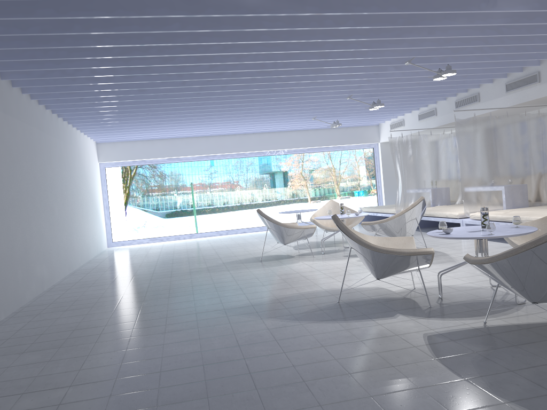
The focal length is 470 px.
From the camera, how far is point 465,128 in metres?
7.25

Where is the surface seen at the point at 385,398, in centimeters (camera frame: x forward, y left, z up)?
(220, -52, -90)

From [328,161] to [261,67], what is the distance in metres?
8.45

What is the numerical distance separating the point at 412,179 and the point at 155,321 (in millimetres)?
6848

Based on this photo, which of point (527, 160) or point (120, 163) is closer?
point (527, 160)

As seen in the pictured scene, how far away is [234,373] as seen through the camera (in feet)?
8.75

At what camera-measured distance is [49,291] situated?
5.85 meters

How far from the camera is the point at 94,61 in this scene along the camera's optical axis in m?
4.96

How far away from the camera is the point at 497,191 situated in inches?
292

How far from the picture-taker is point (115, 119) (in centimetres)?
835

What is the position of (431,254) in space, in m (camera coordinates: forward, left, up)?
(3.56, -1.19, -0.37)

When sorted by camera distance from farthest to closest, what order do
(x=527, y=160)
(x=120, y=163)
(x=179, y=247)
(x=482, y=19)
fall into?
(x=120, y=163)
(x=179, y=247)
(x=527, y=160)
(x=482, y=19)

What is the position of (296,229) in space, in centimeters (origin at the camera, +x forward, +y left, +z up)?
(660, -32, -34)

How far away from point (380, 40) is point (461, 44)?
38.9 inches

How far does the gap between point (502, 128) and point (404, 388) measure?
20.4ft

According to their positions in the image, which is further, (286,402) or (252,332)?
(252,332)

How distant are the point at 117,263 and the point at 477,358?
666 cm

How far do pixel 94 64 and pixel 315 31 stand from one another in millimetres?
2322

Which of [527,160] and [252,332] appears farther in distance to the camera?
[527,160]

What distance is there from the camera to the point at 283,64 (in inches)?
225

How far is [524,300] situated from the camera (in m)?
3.63

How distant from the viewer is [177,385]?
2.56 metres

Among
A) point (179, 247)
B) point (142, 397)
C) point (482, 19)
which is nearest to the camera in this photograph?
point (142, 397)
